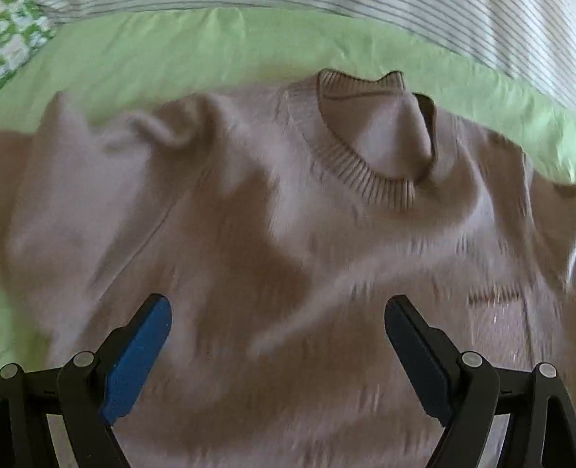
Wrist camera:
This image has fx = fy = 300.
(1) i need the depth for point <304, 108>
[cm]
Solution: Approximately 24.4 cm
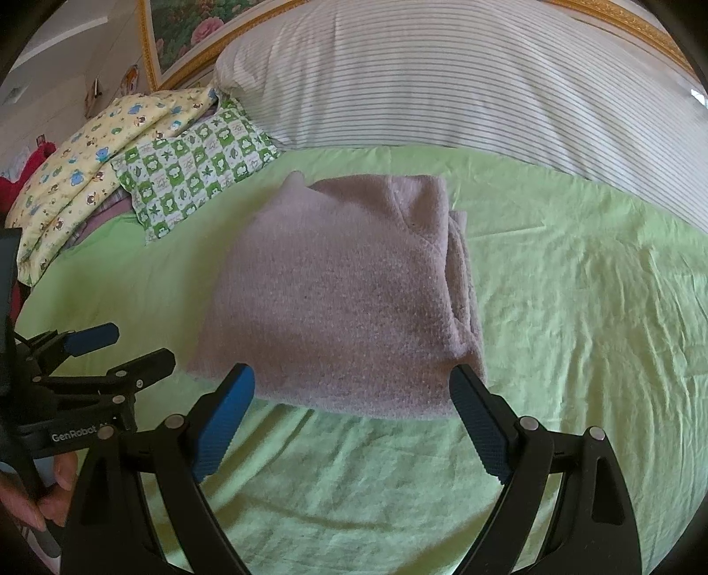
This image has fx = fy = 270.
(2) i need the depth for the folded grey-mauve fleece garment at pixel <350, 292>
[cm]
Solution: Approximately 18.9 cm
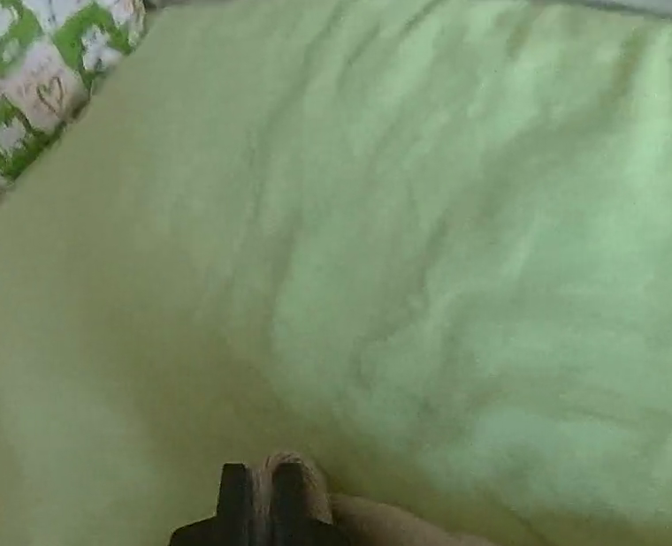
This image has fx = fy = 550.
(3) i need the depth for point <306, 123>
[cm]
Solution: Approximately 15.3 cm
